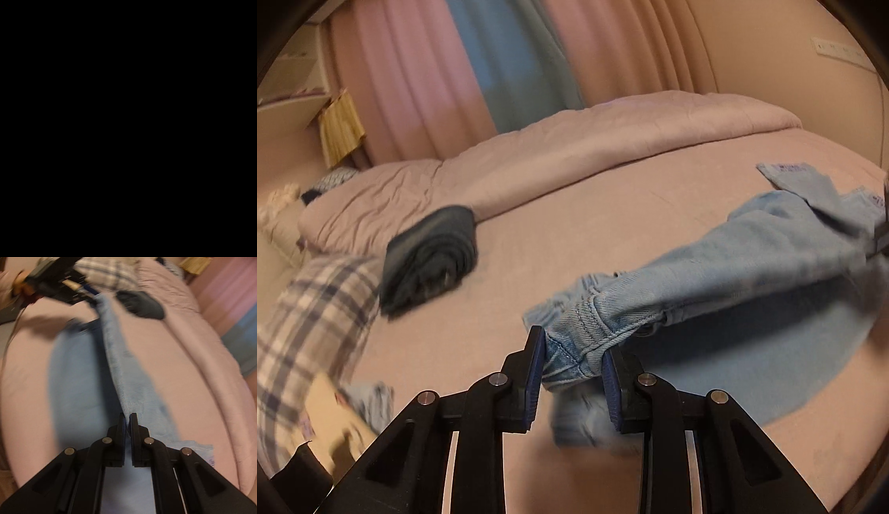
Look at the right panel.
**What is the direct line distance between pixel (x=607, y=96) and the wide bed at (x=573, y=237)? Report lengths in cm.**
116.5

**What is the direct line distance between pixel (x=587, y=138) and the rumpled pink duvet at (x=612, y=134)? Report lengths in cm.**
6.2

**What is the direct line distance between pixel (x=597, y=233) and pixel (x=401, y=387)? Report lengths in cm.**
34.7

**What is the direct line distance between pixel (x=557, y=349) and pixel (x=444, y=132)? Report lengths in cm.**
135.4

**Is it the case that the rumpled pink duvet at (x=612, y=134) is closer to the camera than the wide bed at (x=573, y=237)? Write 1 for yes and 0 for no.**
0

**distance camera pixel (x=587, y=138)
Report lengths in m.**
0.537

